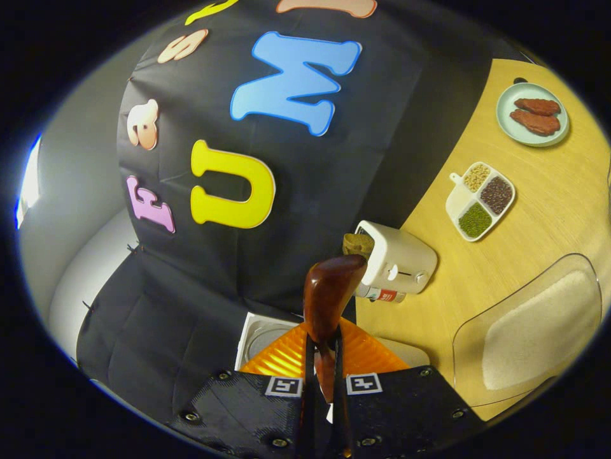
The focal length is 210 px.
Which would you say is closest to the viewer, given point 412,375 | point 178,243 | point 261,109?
point 412,375

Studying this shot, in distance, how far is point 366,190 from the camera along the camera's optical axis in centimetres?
56.8

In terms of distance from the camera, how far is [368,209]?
0.605 metres

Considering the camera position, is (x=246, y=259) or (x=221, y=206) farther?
(x=246, y=259)

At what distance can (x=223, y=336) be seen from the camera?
824 mm

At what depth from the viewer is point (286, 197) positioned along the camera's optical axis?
631mm

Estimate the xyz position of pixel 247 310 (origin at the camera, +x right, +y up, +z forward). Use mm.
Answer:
(-316, -481, 982)

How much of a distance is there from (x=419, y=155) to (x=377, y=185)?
0.163 m

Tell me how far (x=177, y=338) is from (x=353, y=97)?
4.260ft

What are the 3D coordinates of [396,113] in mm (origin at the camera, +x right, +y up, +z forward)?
(227, 340, 408)

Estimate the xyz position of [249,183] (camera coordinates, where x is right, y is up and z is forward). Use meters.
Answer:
(-0.178, 0.164, 0.612)

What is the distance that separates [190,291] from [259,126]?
40.65 inches

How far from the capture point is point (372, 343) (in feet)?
0.314

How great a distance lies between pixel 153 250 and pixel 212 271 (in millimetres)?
526

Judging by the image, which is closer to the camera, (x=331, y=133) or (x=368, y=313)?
(x=331, y=133)

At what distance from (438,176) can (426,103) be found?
25.6 centimetres

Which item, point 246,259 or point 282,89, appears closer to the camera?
point 282,89

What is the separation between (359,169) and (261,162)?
0.286 metres

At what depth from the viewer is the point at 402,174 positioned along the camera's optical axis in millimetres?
515

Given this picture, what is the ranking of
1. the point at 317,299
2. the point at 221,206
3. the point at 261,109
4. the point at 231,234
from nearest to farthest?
the point at 317,299, the point at 261,109, the point at 221,206, the point at 231,234

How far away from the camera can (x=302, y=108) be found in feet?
1.479

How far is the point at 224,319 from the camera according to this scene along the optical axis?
0.910m

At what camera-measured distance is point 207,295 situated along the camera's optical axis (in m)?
1.008
